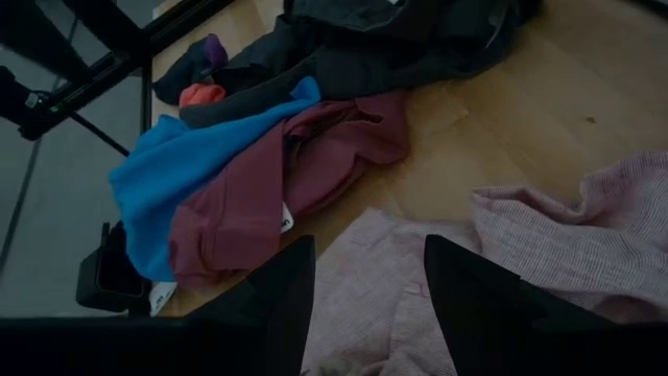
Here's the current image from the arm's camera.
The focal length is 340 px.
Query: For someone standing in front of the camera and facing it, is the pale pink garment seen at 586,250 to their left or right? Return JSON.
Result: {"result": "left"}
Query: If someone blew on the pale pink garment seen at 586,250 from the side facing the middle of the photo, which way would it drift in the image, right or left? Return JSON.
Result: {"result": "right"}
